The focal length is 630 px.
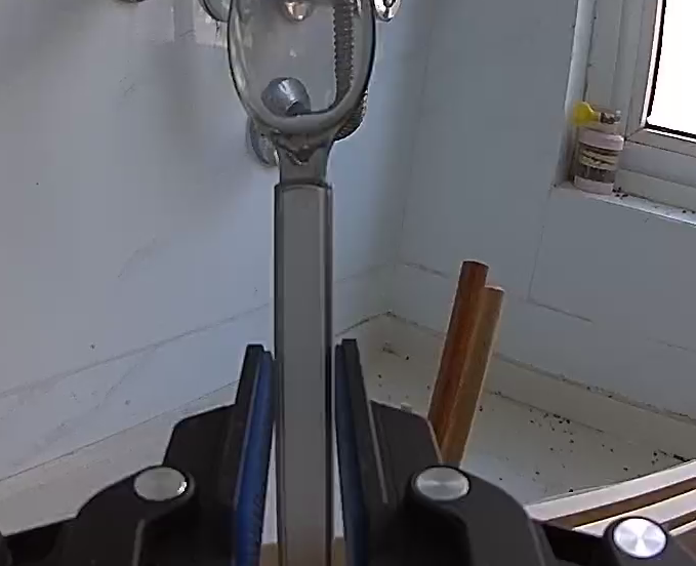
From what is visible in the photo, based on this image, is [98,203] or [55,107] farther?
[98,203]

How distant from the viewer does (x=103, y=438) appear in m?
0.388

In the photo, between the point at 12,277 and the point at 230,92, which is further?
the point at 230,92

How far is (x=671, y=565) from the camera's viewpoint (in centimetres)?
6.4

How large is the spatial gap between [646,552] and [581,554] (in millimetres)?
11

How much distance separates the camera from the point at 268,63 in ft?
0.421

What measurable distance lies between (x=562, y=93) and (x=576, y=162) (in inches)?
2.70

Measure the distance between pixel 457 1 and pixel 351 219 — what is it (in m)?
0.233

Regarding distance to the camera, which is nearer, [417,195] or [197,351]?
[197,351]

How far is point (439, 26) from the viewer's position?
0.568 meters

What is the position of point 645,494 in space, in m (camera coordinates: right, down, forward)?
(0.107, 0.079, 0.202)

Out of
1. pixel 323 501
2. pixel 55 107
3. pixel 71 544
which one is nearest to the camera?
pixel 71 544

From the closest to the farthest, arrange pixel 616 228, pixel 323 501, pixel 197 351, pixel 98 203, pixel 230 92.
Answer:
1. pixel 323 501
2. pixel 98 203
3. pixel 230 92
4. pixel 197 351
5. pixel 616 228

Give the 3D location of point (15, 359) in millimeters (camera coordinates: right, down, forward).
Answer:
(-183, 46, 315)

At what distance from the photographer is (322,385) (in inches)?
4.99

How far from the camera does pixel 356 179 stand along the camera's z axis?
0.548 meters

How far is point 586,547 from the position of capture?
0.076 metres

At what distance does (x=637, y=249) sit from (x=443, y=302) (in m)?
0.204

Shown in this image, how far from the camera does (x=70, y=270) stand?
0.329m

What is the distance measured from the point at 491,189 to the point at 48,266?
1.338 feet

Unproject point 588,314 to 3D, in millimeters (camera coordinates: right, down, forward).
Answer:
(224, 33, 558)

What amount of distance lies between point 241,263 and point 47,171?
0.583 ft

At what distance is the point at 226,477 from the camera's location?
84mm
